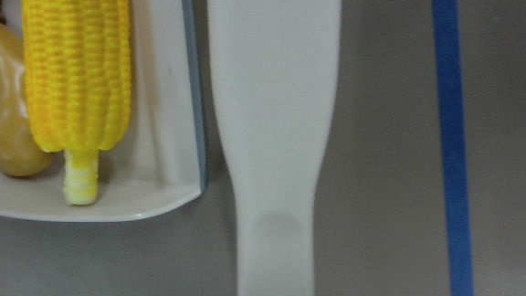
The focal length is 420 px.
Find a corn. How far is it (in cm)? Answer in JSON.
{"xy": [76, 22], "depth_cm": 19.1}
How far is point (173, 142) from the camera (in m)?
0.225
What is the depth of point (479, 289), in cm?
19.6
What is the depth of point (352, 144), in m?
0.203
